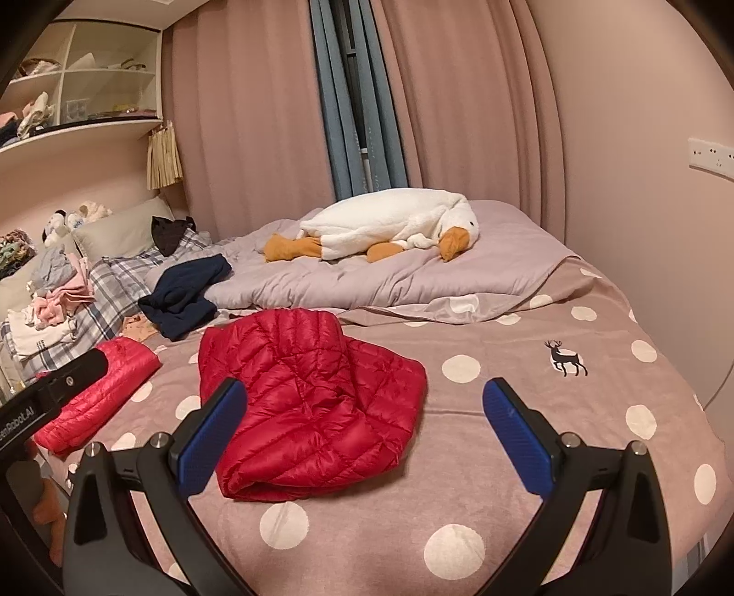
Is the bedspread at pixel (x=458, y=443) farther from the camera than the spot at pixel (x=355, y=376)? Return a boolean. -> False
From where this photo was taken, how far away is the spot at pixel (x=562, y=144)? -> About 101.8 cm.
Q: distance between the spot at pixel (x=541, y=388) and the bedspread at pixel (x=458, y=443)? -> About 16.1 cm.
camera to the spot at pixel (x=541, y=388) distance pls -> About 35.6 cm.
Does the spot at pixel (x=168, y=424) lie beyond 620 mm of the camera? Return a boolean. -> False
